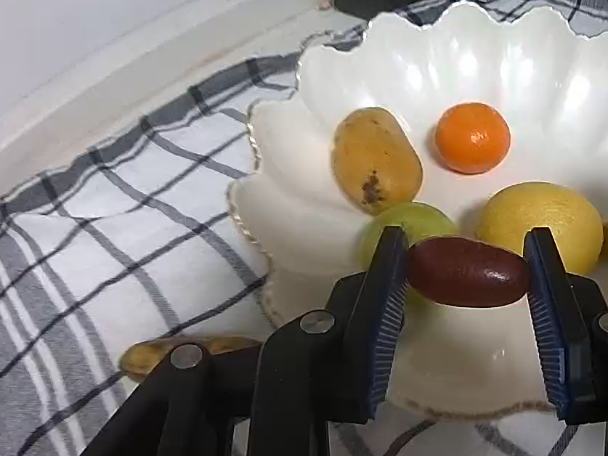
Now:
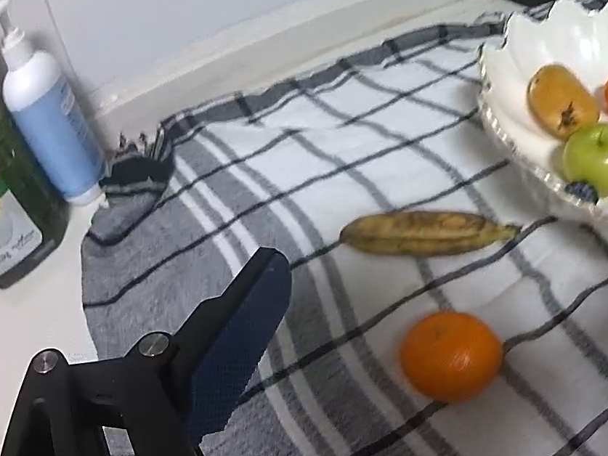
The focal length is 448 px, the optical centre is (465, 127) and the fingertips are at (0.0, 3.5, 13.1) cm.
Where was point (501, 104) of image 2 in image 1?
[284, 179]
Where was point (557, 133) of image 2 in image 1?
[367, 210]
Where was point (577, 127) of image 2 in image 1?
[387, 203]
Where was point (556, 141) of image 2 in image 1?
[367, 220]
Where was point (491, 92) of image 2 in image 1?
[257, 174]
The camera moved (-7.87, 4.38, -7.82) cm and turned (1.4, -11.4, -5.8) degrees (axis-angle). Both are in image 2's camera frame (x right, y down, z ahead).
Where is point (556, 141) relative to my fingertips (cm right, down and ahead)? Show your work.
Same point in image 1: (367, 220)
Lens distortion: small
Without the rotation = (367, 220) rotated by (-1.4, 11.4, 5.8) degrees = (448, 223)
Disparity in x = 448 - 556 = -108 px
Pixels from centre = 448 - 465 = -17 px
Depth = (focal length · move right - pixels from centre · move ahead) / disparity = (448 · (-7.87) - (-17) · (-7.82)) / (-108) = (-3525.76 - 132.94) / (-108) = -3658.7 / (-108) = 33.9 cm
Right of the camera = (x - centre x) · depth / focal length = (556 - 465) · 33.9 / 448 = 6.9 cm
Down from the camera = (y - centre y) · depth / focal length = (141 - 127) · 33.9 / 448 = 1.1 cm
From the fingertips = (right, down, depth) - fingertips = (6.9, 1.1, 33.9) - (0.0, 3.5, 13.1) = (6.9, -2.4, 20.8) cm
Would the fingertips close on that exact spot? no
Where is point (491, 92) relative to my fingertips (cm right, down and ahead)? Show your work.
Same point in image 1: (257, 174)
Lens distortion: too large to triangulate
Depth ≈ 30.1 cm
Right of the camera = (x - centre x) · depth / focal length = (491 - 465) · 30.1 / 448 = 1.7 cm
Down from the camera = (y - centre y) · depth / focal length = (92 - 127) · 30.1 / 448 = -2.4 cm
From the fingertips = (right, down, depth) - fingertips = (1.7, -2.4, 30.1) - (0.0, 3.5, 13.1) = (1.7, -5.9, 17.0) cm
Would the fingertips close on that exact spot? no
